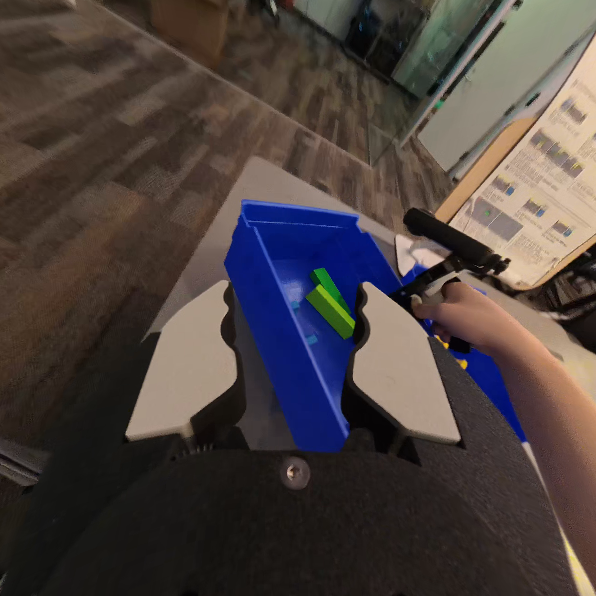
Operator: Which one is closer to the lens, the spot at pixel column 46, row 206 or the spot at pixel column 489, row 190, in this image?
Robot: Looking at the spot at pixel column 46, row 206 and the spot at pixel column 489, row 190, what sits nearer the lens is the spot at pixel column 489, row 190.
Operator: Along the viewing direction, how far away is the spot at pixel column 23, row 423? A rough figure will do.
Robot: As far as I can tell, the spot at pixel column 23, row 423 is 28 inches from the camera.
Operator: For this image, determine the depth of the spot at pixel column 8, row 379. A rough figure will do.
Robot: In this image, the depth of the spot at pixel column 8, row 379 is roughly 29 inches.
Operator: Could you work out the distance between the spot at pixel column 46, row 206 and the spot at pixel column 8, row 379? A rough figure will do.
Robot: As the crow flies, the spot at pixel column 46, row 206 to the spot at pixel column 8, row 379 is 28 inches.
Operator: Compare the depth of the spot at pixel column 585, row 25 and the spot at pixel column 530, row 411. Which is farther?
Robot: Of the two, the spot at pixel column 585, row 25 and the spot at pixel column 530, row 411, the farther is the spot at pixel column 585, row 25.
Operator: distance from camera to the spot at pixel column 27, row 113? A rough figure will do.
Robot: The scene depth at the spot at pixel column 27, row 113 is 49 inches.
